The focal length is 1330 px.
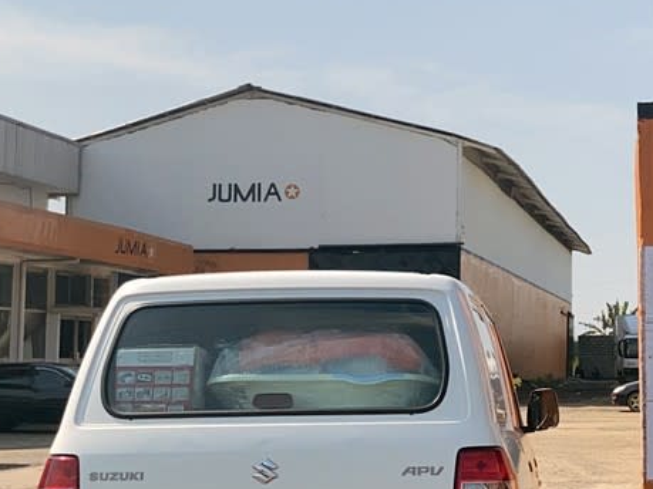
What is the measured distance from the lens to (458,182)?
38206 millimetres

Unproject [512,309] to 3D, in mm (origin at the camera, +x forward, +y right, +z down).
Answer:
(49040, 6818, 2368)

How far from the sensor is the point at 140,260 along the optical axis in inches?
1351

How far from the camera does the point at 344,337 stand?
5198 mm

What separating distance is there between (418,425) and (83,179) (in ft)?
121

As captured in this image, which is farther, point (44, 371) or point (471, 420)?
point (44, 371)

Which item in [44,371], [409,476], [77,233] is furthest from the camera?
[77,233]

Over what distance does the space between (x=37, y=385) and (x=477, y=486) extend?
875 inches

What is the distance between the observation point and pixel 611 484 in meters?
16.9

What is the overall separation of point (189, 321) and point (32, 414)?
21523 millimetres

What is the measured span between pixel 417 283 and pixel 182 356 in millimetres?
952

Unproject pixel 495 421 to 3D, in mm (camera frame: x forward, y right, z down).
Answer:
(4948, 624, 654)

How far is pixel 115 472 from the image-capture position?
4.74 metres

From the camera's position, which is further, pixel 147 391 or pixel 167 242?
pixel 167 242

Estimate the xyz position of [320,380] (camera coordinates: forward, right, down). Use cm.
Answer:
(512, -2, 52)

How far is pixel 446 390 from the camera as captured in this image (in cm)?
487

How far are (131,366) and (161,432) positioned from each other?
39cm

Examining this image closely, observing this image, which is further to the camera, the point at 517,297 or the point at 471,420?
the point at 517,297

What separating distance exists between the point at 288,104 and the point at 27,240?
12706mm

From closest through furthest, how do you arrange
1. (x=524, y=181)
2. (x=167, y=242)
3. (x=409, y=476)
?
(x=409, y=476) → (x=167, y=242) → (x=524, y=181)

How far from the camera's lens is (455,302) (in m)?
5.16

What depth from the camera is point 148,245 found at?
115ft

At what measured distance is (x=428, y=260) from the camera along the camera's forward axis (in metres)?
38.1
